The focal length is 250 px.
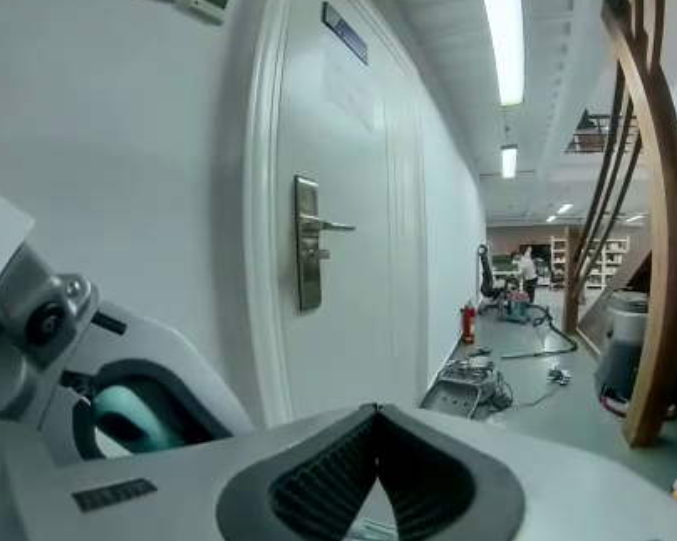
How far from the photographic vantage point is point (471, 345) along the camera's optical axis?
2.556 meters

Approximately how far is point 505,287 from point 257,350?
413.2 cm

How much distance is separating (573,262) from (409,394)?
8.806 ft

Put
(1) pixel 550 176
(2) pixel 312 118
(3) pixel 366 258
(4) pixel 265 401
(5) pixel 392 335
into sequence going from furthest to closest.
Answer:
(1) pixel 550 176 > (5) pixel 392 335 > (3) pixel 366 258 > (2) pixel 312 118 > (4) pixel 265 401

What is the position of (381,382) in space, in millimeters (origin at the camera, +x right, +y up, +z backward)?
(182, -502, -1055)

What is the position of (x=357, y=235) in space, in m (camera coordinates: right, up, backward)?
(0.068, 0.128, -0.912)

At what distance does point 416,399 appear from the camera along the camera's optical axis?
1.423 meters

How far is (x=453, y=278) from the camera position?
223.3 centimetres

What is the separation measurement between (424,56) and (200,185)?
2.287 metres

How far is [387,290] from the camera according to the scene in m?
1.107

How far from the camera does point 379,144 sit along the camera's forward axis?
1047 mm

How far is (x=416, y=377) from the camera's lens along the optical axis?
141.4 cm

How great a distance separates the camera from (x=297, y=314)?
676mm

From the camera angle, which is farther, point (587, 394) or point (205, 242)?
point (587, 394)

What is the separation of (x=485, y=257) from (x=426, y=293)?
10.009 feet

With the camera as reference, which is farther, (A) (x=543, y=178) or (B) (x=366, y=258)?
(A) (x=543, y=178)

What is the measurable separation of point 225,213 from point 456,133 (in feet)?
9.711

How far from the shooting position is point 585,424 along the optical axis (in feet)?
3.038

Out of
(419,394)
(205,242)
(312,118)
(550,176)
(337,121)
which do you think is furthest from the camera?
(550,176)

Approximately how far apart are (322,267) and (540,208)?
194.92 inches

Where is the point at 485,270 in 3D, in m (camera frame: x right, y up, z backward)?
(2.434, 0.014, -3.780)

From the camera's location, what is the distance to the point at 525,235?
3999 mm

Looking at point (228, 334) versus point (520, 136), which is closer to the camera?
point (228, 334)
